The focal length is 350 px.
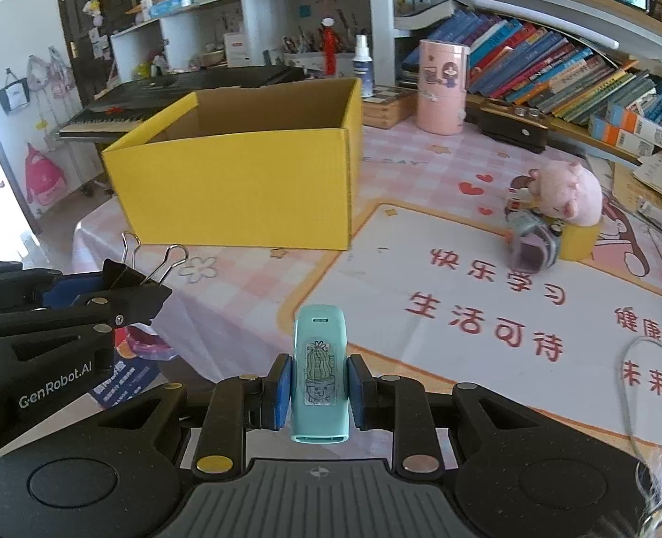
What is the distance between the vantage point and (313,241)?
12.76 inches

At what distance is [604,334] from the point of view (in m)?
0.235

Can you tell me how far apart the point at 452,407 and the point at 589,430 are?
0.195m

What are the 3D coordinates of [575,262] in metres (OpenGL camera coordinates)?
(0.259, 0.009, -0.305)

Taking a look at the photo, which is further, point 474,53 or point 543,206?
point 474,53

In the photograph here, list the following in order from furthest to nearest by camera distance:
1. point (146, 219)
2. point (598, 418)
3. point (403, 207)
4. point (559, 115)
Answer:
point (559, 115) → point (403, 207) → point (146, 219) → point (598, 418)

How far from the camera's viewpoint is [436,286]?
29.0cm

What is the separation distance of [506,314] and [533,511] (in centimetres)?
24.8

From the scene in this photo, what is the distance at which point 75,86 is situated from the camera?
5.725ft

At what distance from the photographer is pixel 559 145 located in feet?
1.837

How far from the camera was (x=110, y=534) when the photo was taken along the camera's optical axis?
0.033 metres

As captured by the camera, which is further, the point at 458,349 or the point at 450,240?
the point at 450,240

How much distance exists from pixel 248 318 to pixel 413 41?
716 mm

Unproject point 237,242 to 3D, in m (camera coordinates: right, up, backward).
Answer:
(-0.092, 0.026, -0.337)

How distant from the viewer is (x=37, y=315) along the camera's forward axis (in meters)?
0.088

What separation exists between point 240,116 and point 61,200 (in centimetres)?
249.2

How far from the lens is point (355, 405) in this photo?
10.4 centimetres

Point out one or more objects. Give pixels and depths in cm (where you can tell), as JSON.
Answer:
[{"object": "pink plush pig", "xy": [565, 193], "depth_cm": 25.5}, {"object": "keyboard piano", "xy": [142, 103], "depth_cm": 83.1}, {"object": "box", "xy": [246, 174], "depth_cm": 28.1}, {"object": "thin wire ring", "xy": [649, 390]}, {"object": "black case", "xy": [513, 125], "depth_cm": 51.1}, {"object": "pink cylinder tin", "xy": [443, 89], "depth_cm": 50.2}]
